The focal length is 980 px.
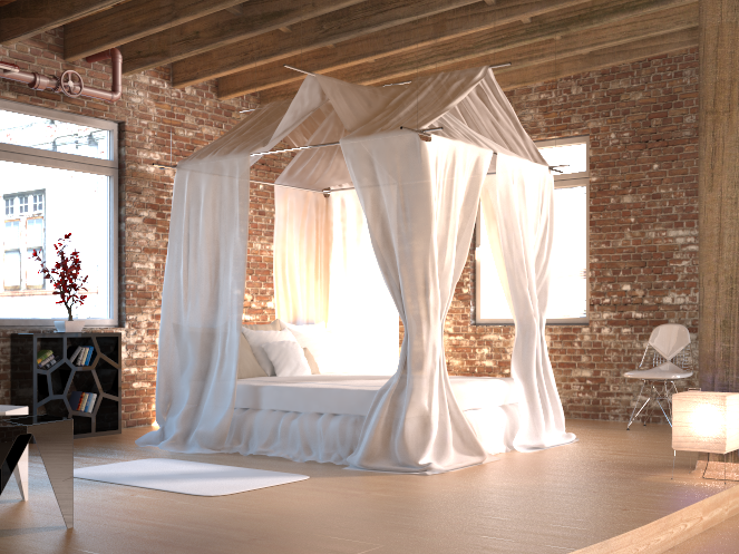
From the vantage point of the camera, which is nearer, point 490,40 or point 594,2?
point 594,2

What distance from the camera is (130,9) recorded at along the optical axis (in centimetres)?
773

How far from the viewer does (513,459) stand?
21.2 ft

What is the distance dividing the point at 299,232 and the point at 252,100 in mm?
2061

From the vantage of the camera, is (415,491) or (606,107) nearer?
(415,491)

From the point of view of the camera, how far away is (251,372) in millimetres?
7513

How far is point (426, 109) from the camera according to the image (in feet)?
21.3

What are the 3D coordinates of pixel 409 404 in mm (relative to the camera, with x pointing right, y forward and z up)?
(250, 6003, -781)

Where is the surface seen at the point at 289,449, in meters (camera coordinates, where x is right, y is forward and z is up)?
(-0.53, 6.56, -1.16)

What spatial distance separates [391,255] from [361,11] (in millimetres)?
2487

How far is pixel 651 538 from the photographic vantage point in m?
4.40

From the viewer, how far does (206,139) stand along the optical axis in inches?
374

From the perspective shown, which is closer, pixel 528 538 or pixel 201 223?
pixel 528 538

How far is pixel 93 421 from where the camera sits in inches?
313

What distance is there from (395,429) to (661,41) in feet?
15.6

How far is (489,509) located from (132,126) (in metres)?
5.44

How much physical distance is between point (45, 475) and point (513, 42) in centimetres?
511

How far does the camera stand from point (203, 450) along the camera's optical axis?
269 inches

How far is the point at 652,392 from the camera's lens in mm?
8765

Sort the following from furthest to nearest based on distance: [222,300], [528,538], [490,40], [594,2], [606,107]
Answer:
[606,107] > [490,40] > [594,2] > [222,300] > [528,538]

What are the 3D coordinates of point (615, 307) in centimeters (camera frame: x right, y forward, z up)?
(227, 901, -28)

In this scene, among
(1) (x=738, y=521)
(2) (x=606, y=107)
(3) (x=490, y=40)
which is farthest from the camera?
(2) (x=606, y=107)

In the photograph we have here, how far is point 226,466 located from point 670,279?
454cm
